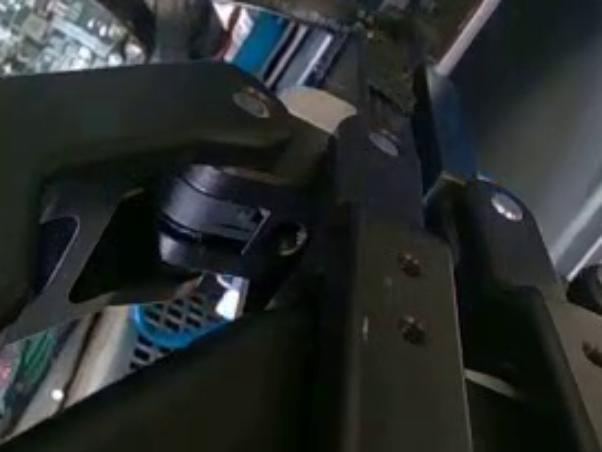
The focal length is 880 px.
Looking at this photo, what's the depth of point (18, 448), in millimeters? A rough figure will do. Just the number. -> 67
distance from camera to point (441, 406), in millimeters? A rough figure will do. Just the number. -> 77
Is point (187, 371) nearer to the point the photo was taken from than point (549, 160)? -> Yes
